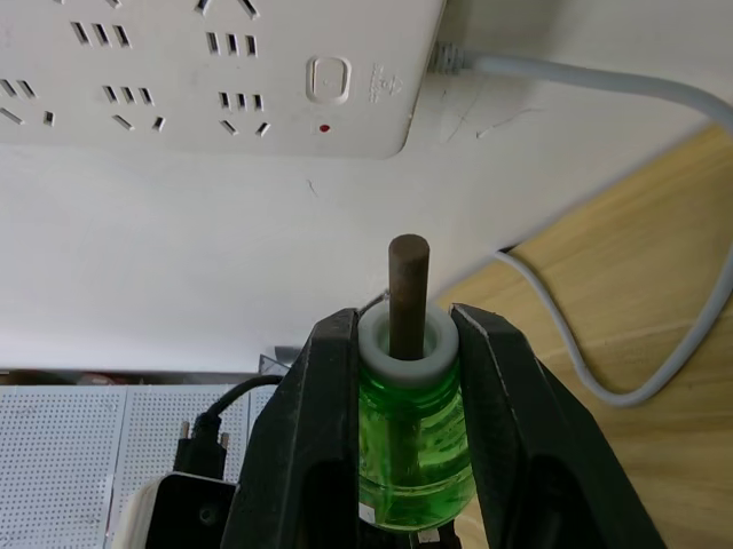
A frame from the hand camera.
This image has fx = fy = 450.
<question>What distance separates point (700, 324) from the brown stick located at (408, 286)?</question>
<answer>22.3 centimetres.</answer>
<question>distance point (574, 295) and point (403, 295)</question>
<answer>28.8 centimetres.</answer>
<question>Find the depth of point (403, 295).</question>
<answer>8.2 centimetres.</answer>
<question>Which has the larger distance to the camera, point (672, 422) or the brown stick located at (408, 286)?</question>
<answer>Point (672, 422).</answer>
